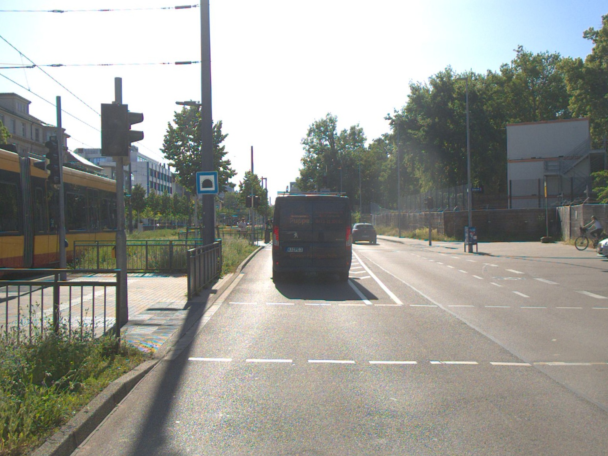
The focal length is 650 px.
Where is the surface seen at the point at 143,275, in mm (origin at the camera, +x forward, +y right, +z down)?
(18393, -4560, 1294)

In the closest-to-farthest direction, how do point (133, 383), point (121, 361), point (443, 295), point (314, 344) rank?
point (133, 383) < point (121, 361) < point (314, 344) < point (443, 295)

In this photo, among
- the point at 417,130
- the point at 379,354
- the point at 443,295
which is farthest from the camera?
the point at 417,130

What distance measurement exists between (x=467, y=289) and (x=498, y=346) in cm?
707

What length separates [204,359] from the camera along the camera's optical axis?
7324mm

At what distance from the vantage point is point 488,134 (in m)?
64.7

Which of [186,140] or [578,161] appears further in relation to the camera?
[578,161]

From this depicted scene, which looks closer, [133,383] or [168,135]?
[133,383]

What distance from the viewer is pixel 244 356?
24.9ft

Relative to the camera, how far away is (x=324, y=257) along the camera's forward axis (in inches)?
622

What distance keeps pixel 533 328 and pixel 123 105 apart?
6.97 m

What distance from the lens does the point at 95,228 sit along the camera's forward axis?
2394cm

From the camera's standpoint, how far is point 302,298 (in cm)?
1329

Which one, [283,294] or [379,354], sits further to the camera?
[283,294]

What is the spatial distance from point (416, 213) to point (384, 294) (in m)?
46.4

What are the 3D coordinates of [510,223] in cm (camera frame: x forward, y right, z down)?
(4523, 1444, -29)

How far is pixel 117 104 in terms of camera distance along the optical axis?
9592mm

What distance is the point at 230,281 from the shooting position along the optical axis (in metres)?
16.8

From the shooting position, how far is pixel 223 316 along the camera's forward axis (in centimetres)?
1077

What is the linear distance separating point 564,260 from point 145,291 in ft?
57.6

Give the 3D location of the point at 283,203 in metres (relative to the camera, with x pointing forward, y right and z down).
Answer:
(15.82, -0.49, -0.56)

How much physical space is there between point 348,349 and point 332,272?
24.8ft

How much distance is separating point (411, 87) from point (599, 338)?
6550cm
